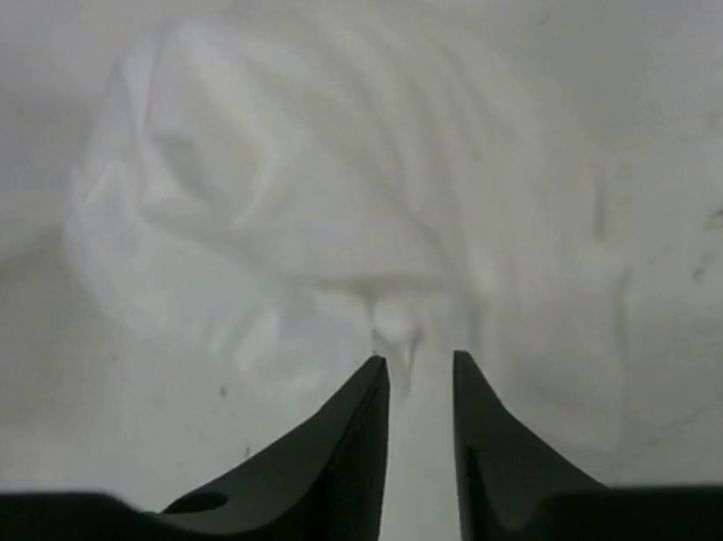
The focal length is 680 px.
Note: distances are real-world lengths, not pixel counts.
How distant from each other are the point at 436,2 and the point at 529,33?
0.036 m

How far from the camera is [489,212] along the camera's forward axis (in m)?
0.213

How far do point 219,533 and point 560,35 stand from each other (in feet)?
0.621

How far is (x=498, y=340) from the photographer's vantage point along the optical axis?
0.212 m

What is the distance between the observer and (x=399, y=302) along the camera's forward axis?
0.232 m

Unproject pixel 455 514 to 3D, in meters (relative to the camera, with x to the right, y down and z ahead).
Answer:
(0.031, 0.081, 0.224)

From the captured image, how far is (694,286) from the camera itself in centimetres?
17.7

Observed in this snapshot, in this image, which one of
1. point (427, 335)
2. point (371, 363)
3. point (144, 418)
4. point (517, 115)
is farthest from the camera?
point (144, 418)

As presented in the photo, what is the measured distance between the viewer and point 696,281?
0.578 feet

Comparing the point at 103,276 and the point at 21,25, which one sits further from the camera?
the point at 21,25

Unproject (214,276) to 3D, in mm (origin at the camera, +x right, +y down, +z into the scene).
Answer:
(-59, 3, 286)

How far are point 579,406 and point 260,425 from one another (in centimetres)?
13.2

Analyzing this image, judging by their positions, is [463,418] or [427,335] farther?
[427,335]

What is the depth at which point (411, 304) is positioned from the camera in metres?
0.230

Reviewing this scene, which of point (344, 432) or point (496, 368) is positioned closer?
point (344, 432)

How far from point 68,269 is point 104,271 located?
2.9cm

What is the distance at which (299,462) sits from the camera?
0.090 meters

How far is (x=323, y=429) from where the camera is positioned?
0.103 meters

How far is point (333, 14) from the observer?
24.6 centimetres

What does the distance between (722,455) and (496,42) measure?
13.8cm

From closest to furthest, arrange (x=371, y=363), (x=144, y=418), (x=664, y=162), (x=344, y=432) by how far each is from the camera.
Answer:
(x=344, y=432) → (x=371, y=363) → (x=664, y=162) → (x=144, y=418)

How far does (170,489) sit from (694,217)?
0.807 feet

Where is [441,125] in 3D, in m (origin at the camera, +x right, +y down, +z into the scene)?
(0.026, -0.047, 0.222)
